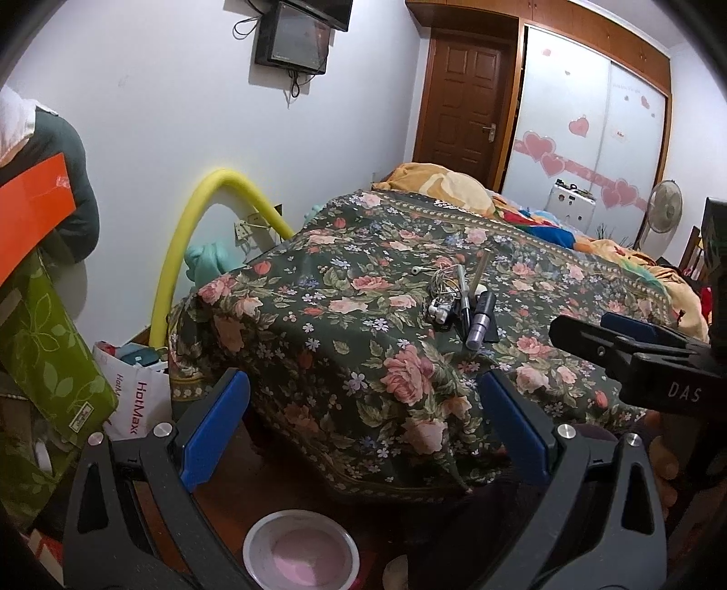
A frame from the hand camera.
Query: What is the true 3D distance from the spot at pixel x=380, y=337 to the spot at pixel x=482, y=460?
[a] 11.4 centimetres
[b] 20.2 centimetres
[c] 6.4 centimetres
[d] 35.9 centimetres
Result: b
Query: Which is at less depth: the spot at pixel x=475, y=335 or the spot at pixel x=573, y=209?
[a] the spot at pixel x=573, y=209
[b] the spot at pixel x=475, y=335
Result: b
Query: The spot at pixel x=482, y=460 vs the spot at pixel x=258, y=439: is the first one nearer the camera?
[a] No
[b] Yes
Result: b
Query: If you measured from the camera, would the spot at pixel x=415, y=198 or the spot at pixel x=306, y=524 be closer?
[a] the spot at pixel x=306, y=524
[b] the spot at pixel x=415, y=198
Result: a
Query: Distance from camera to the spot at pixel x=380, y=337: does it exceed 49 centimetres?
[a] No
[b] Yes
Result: a
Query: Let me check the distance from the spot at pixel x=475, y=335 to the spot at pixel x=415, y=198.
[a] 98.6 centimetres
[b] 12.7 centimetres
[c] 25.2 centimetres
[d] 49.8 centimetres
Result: d
